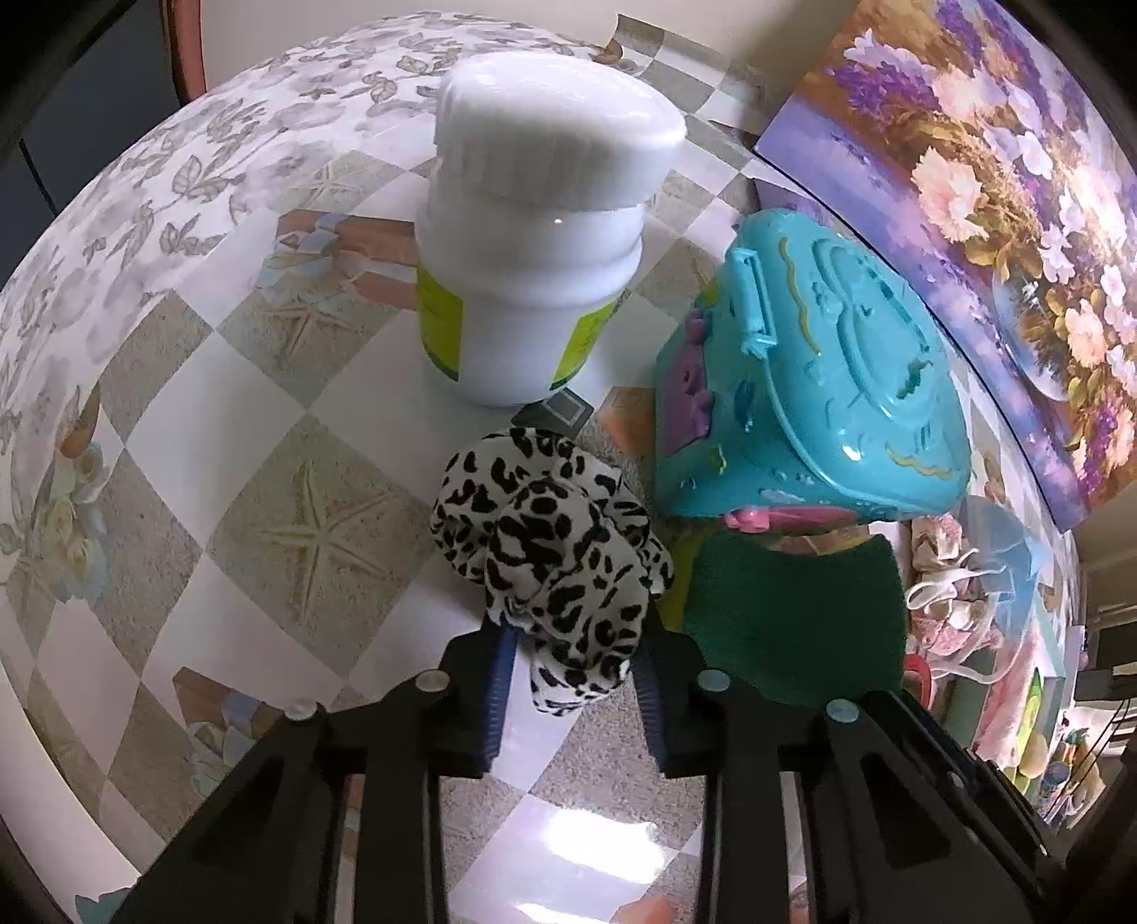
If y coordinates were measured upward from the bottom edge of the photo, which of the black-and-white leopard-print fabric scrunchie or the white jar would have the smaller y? the black-and-white leopard-print fabric scrunchie
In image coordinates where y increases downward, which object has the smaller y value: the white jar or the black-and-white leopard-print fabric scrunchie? the white jar
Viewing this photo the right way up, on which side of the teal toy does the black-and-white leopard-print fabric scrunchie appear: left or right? left
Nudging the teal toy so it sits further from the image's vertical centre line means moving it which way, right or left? right
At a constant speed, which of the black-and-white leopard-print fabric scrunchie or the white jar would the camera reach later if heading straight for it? the black-and-white leopard-print fabric scrunchie
